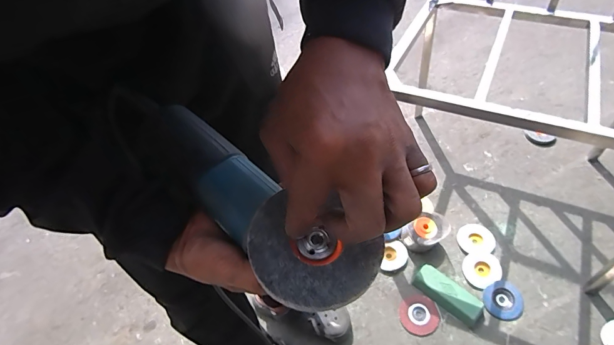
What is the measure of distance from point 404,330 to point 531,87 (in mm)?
1067

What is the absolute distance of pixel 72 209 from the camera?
0.948ft

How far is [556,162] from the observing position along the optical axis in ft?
3.484

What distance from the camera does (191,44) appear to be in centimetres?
39.0

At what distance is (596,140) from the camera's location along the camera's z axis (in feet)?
1.798

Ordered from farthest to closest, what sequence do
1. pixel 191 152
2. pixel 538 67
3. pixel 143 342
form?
pixel 538 67, pixel 143 342, pixel 191 152

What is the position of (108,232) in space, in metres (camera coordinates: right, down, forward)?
(-0.155, 0.048, 0.291)

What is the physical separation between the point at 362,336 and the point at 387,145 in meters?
0.747

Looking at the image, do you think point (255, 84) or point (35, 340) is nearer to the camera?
point (255, 84)

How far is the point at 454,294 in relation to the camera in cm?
82.2

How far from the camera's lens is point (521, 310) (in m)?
0.794

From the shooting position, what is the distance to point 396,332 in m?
0.824

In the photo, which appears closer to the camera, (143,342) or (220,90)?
(220,90)

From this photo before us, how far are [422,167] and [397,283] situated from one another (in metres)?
0.759

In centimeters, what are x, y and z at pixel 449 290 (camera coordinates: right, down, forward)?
(35.3, 29.1, 83.0)

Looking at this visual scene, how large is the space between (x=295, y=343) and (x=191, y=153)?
65.4cm

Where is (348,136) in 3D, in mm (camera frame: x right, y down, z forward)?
(23, -20, 194)

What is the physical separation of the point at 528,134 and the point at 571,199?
0.920ft

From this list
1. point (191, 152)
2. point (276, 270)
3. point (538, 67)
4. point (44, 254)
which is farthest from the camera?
point (538, 67)

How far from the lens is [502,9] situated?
0.883 meters

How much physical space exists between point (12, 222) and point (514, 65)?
1.851 metres

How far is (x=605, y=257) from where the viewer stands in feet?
2.738

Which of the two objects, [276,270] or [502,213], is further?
[502,213]
